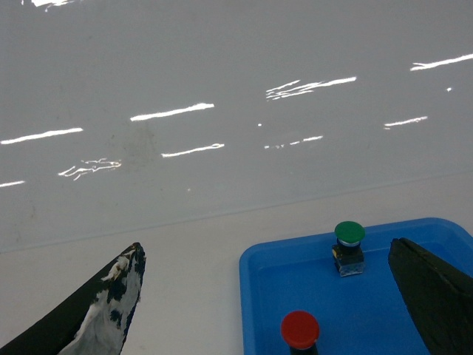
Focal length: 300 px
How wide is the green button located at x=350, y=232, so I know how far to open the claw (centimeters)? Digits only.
3.7
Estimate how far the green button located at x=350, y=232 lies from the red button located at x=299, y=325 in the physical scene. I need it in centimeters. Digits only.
14.7
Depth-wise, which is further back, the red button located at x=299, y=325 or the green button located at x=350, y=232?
green button
